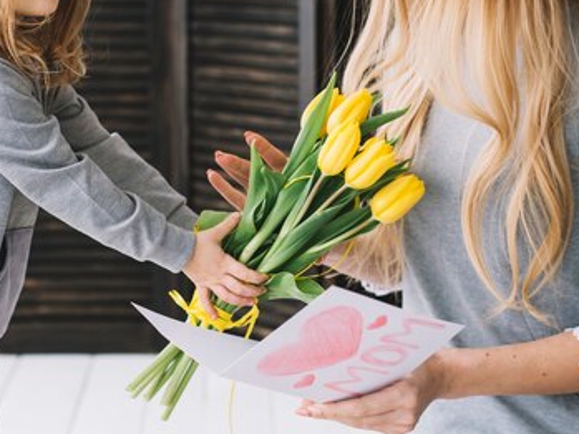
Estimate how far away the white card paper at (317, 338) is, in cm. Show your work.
Edges: (185, 354), (462, 328)
True size ≈ 25.9 cm
Apparent size = √((462 − 185)² + (354 − 328)²) = 278 px
Focal length ≈ 1350 px
Depth = focal length × true size ÷ apparent size = 1350 × 25.9 ÷ 278 = 125.8 cm
